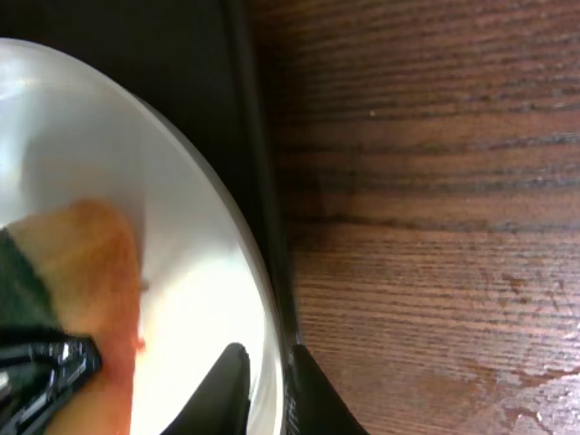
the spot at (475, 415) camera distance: 4.6 inches
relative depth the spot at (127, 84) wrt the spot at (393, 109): 0.9 inches
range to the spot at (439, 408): 4.7 inches
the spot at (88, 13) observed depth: 4.9 inches
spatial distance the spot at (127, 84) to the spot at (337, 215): 3.1 inches
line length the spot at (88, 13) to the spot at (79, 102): 1.1 inches
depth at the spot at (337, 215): 4.5 inches
